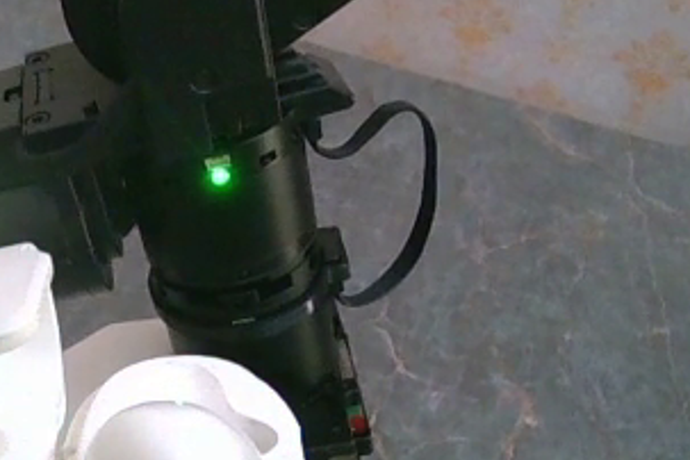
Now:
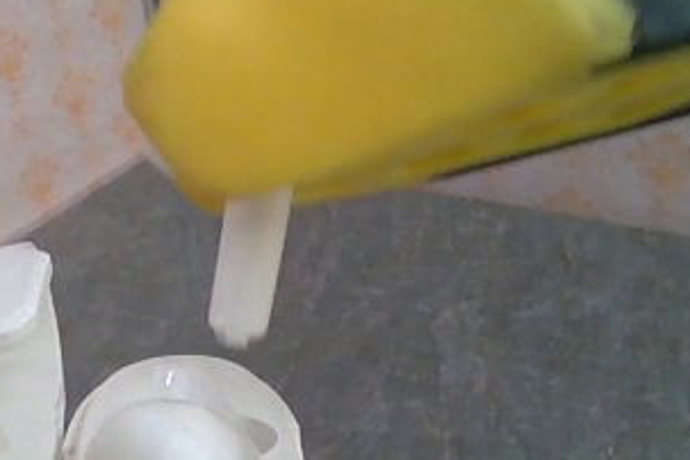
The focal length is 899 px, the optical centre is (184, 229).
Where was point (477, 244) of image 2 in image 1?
hidden
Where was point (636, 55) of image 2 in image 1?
moved
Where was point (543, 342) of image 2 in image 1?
[340, 170]
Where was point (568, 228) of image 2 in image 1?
[377, 74]
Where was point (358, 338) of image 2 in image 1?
hidden
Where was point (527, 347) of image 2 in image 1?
[325, 173]
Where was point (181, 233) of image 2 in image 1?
out of view
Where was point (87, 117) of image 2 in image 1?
out of view
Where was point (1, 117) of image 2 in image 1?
out of view
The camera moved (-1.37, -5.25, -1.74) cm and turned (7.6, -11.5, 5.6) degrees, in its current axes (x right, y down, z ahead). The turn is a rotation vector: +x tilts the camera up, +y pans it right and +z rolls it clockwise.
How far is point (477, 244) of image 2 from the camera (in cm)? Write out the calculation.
Match in image 1: hidden, so can't triangulate
Depth ≈ 71.1 cm
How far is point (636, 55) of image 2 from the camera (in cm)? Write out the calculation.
Match in image 1: it moved, so can't triangulate
Depth ≈ 6.3 cm
